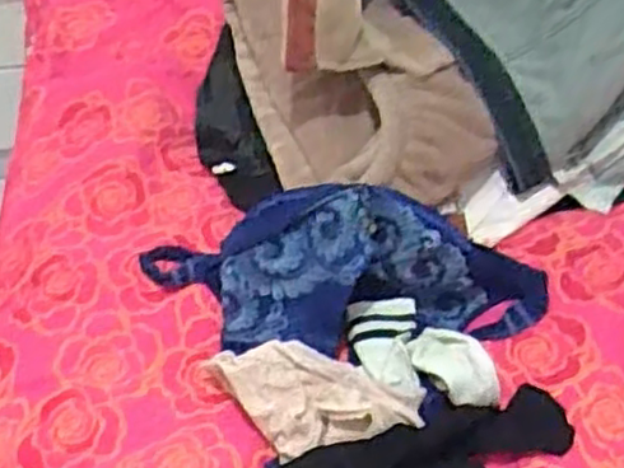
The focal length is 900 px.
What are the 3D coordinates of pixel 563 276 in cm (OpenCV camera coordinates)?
(25.4, 4.3, 92.0)

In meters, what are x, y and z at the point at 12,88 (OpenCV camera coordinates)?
(-0.528, -0.257, 1.570)

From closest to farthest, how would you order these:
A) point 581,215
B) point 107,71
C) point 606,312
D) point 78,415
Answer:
point 78,415 < point 606,312 < point 581,215 < point 107,71

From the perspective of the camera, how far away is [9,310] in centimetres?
93.3

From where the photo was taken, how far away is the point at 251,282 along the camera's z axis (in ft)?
2.79

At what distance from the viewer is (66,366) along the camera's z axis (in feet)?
2.79

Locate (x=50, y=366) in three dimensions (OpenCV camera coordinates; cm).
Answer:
(-24.9, 12.7, 84.9)

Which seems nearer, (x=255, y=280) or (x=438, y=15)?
(x=255, y=280)

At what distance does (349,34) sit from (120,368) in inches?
15.87

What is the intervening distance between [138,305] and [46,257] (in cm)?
12.3

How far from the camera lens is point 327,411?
745 millimetres

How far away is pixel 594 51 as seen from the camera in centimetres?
94.4

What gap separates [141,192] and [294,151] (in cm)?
17.7

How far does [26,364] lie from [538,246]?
533 mm

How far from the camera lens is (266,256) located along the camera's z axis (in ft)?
2.76

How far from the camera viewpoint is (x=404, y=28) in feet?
3.15

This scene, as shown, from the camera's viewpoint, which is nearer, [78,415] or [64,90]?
[78,415]

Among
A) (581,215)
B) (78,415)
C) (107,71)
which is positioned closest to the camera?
(78,415)

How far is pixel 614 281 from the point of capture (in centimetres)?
91.9

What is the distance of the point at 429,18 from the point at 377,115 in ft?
0.41

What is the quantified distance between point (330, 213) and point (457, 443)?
0.23 metres

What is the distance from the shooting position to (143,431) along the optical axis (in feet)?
2.63

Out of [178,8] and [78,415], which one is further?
[178,8]
